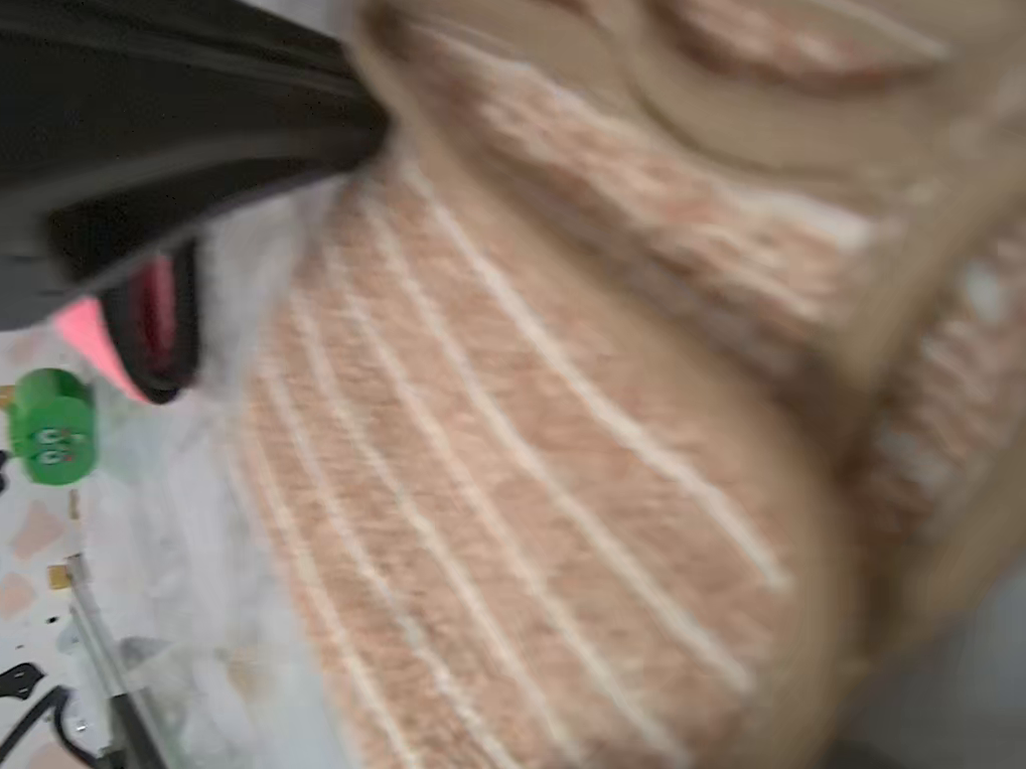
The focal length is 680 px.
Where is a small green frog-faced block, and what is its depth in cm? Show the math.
Position in the image: (53, 416)
Edge pixels: (47, 368), (54, 485)
Apparent span = sqrt((54 - 47)^2 + (485 - 368)^2) = 117 px
Physical span: about 6.8 cm
Distance from the camera = focal length * physical span / apparent span = 680 * 6.8 / 117 = 39.5 cm
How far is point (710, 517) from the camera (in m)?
0.074
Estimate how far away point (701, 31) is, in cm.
7.0
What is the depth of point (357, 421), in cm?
11.7
